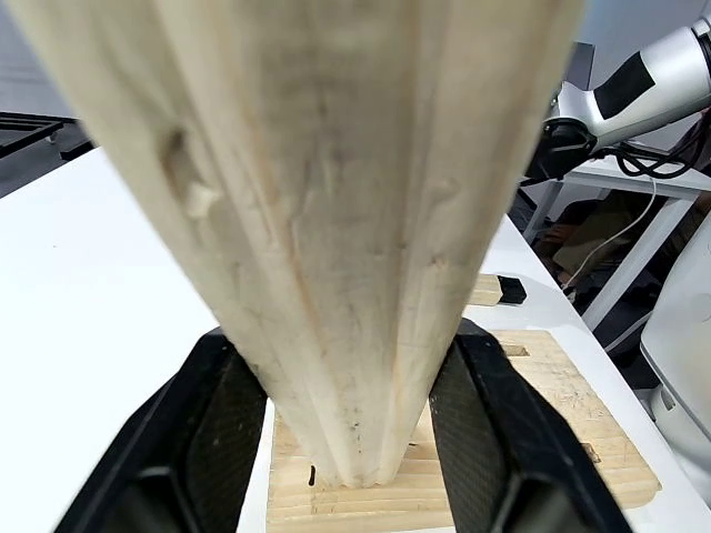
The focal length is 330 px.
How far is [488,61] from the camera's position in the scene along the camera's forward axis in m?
0.033

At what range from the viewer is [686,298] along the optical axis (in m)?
0.252

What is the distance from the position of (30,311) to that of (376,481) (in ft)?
1.010

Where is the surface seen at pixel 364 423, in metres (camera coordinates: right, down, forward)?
(0.002, 0.034, 0.086)

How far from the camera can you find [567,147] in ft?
1.018

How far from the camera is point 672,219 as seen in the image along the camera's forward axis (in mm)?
843

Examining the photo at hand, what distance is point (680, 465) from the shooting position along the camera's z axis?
250mm

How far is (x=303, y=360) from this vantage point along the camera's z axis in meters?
0.066

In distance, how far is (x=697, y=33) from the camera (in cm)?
25.5

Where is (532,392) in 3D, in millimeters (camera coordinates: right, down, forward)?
(32, 18, 60)

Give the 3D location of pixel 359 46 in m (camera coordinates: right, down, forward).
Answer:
(0.000, -0.023, 0.031)

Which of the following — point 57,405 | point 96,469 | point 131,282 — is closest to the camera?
point 96,469

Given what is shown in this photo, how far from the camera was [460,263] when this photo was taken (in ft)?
0.174

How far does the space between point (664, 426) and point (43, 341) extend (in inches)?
19.17

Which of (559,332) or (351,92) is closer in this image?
(351,92)

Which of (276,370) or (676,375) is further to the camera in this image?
(676,375)

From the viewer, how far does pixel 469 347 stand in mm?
69

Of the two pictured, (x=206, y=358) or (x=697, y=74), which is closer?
(x=206, y=358)

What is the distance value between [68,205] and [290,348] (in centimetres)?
46.6

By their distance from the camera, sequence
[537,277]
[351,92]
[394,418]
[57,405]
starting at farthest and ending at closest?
1. [537,277]
2. [57,405]
3. [394,418]
4. [351,92]

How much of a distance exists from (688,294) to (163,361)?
396mm

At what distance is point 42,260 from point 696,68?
0.584 meters

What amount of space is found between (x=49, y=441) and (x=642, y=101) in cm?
50.3
